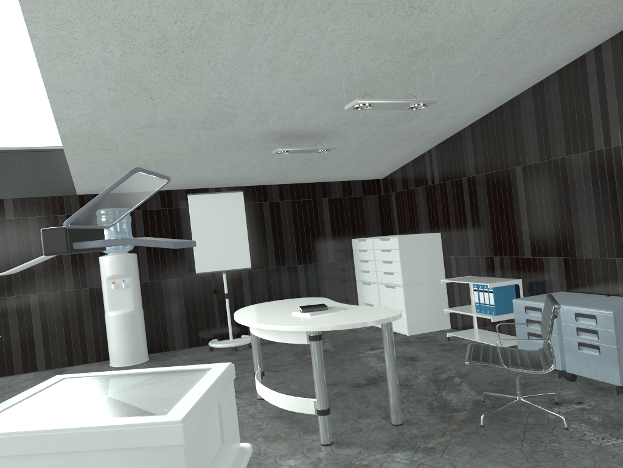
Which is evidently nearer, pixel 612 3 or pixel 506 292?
pixel 612 3

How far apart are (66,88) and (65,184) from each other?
2.86 m

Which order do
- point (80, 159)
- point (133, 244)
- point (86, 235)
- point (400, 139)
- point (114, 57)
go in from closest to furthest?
point (133, 244) → point (86, 235) → point (114, 57) → point (80, 159) → point (400, 139)

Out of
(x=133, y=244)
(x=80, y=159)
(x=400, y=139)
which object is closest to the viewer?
(x=133, y=244)

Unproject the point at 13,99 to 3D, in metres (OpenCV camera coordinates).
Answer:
(-3.33, -1.50, 6.02)

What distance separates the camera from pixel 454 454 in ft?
9.96

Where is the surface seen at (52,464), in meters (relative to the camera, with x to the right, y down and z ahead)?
(-0.56, 0.49, 1.16)

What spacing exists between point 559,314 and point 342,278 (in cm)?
361

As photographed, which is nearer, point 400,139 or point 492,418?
point 492,418

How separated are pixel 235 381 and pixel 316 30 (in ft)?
10.3

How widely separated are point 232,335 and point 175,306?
2.66ft

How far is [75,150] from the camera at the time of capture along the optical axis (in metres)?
4.89

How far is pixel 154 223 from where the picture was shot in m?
6.62

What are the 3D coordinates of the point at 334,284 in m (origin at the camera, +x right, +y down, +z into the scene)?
(0.31, 0.69, 7.42)

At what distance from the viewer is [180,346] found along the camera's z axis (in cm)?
670

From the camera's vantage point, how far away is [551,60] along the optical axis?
444cm

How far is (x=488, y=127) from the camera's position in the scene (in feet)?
18.1

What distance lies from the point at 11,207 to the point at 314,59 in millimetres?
4198

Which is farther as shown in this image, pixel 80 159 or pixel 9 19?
pixel 9 19

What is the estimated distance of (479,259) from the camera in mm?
5869

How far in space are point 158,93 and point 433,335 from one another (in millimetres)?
4039

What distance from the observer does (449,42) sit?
12.7 ft

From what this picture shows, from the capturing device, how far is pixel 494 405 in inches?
147
